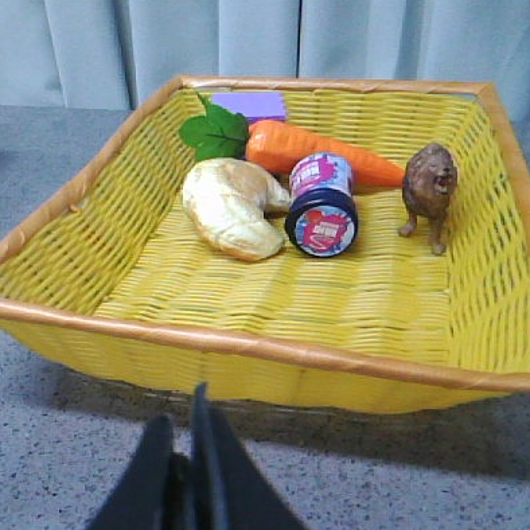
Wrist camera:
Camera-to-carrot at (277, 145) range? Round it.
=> 51 centimetres
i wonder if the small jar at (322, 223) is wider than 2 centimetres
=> yes
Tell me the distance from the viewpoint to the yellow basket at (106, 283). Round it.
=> 44 centimetres
